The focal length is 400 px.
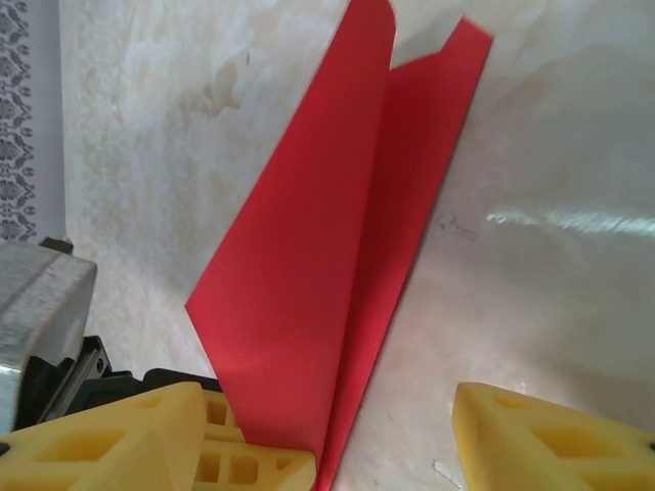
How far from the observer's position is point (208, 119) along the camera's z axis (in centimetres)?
23.2

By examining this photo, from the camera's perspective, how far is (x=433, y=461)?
0.417ft

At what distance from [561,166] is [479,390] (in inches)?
2.23

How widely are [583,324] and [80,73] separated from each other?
574mm

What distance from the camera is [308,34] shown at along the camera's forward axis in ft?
0.534

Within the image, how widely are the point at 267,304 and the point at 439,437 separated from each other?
6.9 centimetres

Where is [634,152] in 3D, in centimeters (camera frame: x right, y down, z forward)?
(6.6, -2.1, 8.5)

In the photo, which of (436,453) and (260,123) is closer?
(436,453)

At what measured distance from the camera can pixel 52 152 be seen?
60.2 cm

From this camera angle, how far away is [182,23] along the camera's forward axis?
254mm

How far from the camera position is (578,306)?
3.72 inches

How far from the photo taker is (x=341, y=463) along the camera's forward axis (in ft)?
0.526

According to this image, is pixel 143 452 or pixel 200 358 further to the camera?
pixel 200 358

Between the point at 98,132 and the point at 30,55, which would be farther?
the point at 30,55

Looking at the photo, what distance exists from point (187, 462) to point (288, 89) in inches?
5.77

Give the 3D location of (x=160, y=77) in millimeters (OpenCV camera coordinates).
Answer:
(-120, -124, 286)

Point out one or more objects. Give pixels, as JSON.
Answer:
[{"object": "paper", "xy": [317, 266]}]

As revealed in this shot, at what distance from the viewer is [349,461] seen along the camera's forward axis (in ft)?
0.513
